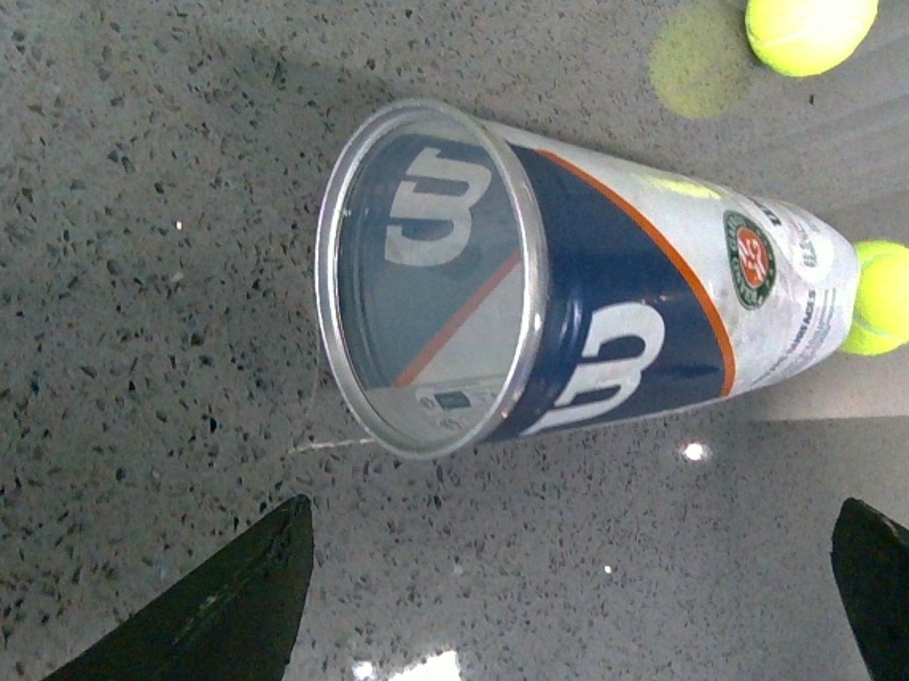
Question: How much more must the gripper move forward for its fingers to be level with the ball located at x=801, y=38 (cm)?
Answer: 30.5 centimeters

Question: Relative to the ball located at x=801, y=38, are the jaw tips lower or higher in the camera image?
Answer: lower

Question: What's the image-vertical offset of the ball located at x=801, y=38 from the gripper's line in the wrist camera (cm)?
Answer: 6.4 centimeters up

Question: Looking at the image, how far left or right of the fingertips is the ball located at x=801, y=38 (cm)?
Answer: 14.7 centimeters right

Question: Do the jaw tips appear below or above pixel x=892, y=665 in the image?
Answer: above

